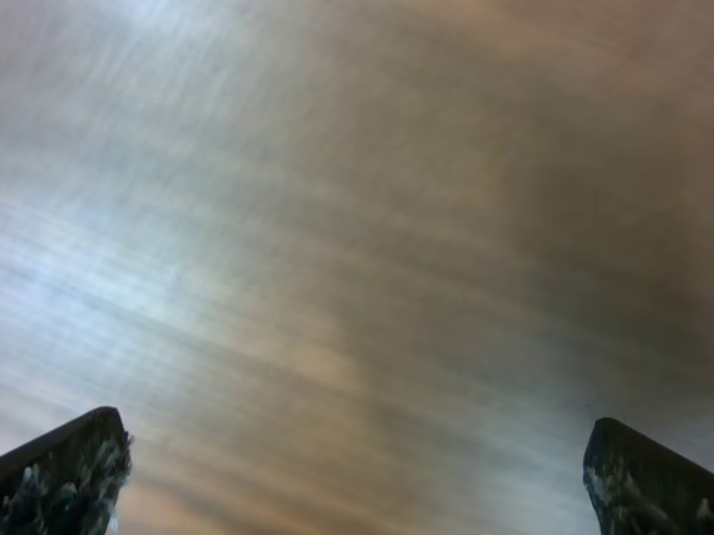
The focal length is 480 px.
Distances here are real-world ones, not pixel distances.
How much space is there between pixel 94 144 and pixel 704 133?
0.748ft

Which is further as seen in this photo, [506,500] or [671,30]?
[506,500]

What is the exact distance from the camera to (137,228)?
0.629 ft

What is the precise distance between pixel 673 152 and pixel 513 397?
0.12 m

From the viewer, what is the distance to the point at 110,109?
17.6cm

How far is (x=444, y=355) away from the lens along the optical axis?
21.0 centimetres

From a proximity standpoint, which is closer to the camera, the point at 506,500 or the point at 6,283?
the point at 6,283

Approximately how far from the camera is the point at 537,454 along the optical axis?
0.23m

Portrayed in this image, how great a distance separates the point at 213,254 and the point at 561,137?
0.14 m

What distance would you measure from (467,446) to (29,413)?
0.21 meters

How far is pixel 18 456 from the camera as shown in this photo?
2.75 inches

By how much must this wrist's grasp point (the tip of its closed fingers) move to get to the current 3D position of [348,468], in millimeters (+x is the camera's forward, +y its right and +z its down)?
(138, -4, 64)

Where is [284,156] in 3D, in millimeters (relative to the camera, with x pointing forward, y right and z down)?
(182, -27, -42)

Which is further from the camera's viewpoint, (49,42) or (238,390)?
(238,390)

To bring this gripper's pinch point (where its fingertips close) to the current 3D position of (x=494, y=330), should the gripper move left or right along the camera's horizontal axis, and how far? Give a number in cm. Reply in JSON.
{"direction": "right", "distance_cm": 5.9}

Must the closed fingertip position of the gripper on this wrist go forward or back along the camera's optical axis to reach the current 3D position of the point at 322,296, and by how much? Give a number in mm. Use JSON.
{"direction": "forward", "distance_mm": 106}

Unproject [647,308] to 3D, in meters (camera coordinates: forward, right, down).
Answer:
(0.202, 0.123, 0.017)

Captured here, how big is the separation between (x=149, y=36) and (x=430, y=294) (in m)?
0.14

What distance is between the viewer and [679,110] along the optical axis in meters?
0.17

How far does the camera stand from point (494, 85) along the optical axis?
17.2 cm

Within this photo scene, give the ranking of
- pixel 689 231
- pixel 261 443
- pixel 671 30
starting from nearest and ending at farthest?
pixel 671 30 → pixel 689 231 → pixel 261 443

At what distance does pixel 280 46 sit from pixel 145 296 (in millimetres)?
114

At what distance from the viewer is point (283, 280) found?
19.9 cm

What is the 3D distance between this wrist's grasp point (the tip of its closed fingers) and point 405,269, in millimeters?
108

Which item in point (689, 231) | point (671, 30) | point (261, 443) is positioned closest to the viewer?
point (671, 30)

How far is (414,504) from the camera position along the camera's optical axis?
9.46 inches

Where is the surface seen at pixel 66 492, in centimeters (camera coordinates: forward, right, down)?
(7.9, -4.8, 3.7)
